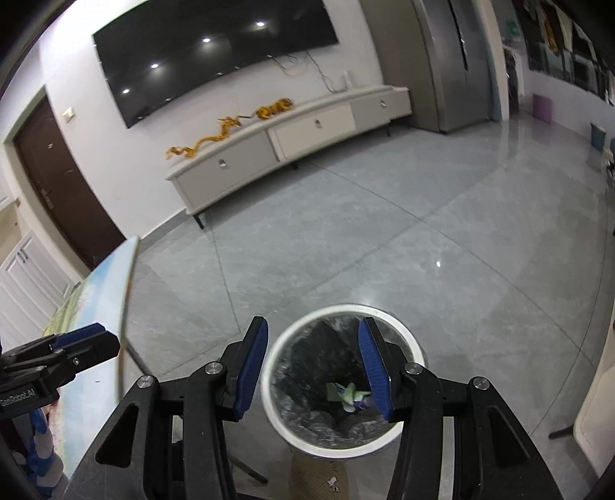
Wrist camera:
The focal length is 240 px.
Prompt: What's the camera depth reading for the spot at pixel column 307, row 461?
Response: I'd say 378mm.

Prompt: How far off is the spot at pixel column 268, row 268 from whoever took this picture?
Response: Roughly 927mm.

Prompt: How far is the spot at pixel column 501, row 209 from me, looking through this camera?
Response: 778mm, roughly.

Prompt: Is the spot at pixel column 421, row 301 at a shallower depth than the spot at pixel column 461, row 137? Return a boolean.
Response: true

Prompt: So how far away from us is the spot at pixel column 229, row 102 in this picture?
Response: It's about 1231mm away.

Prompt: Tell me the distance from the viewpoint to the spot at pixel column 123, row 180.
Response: Depth: 1164mm.

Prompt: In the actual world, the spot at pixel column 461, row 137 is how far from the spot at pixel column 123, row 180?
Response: Looks like 2467mm.

